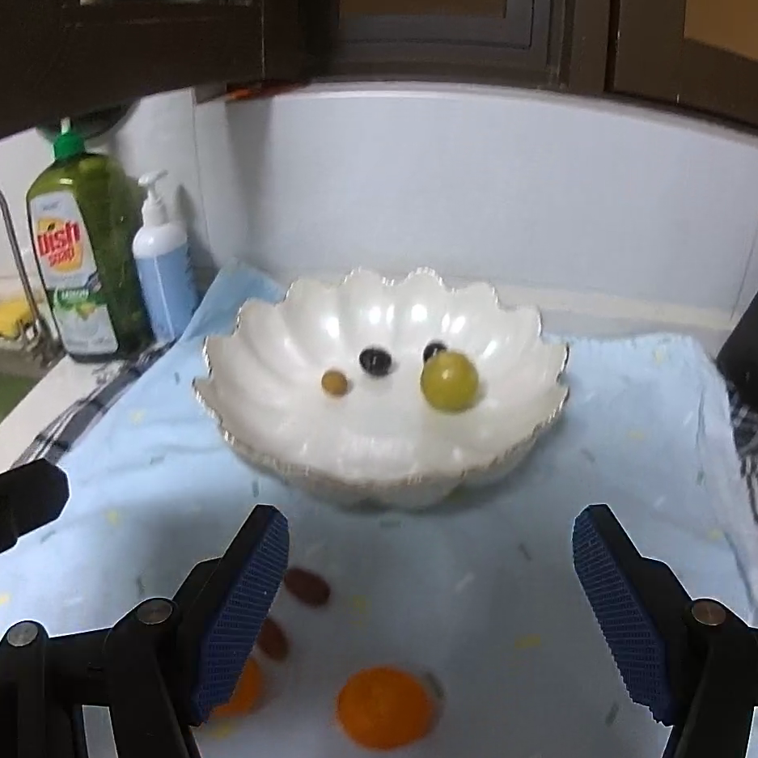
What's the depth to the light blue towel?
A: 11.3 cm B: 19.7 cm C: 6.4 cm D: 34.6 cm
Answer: D
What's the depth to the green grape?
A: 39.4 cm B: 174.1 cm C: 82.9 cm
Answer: A
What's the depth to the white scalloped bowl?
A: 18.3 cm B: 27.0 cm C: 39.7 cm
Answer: C
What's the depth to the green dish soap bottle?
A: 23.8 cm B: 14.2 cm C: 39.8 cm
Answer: C
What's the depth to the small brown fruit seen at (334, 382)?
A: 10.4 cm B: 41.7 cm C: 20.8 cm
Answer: B
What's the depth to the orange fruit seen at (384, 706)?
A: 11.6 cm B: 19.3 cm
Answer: B
